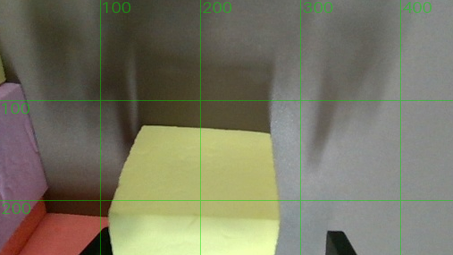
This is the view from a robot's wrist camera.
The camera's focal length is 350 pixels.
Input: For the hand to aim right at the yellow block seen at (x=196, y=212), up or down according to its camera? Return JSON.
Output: {"estimate": "up"}
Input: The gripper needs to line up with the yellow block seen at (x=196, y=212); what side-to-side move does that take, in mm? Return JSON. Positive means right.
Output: {"right_mm": -7}
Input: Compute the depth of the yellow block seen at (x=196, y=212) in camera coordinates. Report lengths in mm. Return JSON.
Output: {"estimate_mm": 118}
